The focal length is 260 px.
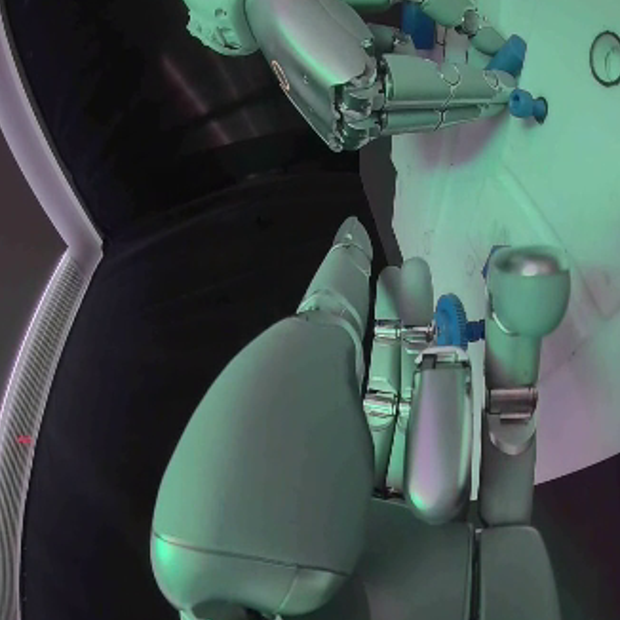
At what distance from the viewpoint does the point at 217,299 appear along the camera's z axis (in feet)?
2.993

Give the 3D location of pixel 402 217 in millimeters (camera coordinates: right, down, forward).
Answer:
(141, -118, 381)

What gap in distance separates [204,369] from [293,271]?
15.56 inches

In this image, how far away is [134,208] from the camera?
1.299m

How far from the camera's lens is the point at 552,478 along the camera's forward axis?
0.110 m

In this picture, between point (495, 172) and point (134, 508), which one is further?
point (134, 508)

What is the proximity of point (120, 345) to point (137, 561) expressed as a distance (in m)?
0.705

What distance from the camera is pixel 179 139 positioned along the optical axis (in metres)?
1.088

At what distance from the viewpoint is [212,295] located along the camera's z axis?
92.8 centimetres

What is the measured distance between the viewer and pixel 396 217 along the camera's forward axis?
1.353ft

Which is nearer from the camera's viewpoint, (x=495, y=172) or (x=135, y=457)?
(x=495, y=172)

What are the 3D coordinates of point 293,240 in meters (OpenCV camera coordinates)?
(-0.060, -0.204, 0.943)

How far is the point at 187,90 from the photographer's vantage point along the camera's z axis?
94.6cm

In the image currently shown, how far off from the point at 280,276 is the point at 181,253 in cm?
53.3

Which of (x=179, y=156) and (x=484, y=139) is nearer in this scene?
(x=484, y=139)

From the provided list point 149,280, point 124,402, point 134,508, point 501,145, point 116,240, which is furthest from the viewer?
point 116,240

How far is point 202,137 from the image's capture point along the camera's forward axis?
109.0cm

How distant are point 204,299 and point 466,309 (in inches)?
35.26

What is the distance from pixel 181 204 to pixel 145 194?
0.232 m

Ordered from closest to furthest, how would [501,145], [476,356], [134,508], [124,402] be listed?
[501,145], [476,356], [134,508], [124,402]

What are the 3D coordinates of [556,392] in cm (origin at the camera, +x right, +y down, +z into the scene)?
(15.4, 3.8, 11.2)

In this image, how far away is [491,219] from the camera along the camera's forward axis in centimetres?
16.3

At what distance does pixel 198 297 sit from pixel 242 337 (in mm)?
269
